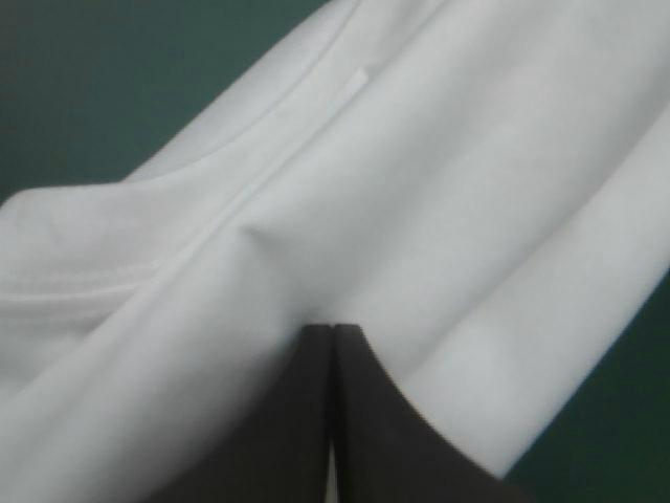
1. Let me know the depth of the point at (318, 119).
12.5 centimeters, roughly.
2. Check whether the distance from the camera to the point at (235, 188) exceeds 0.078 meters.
Yep
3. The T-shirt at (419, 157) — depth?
Around 12.4 centimeters.
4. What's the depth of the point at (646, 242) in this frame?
About 13.9 centimeters.
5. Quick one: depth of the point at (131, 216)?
11.7 centimeters or so.
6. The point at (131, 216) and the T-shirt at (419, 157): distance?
The distance is about 6.8 centimeters.
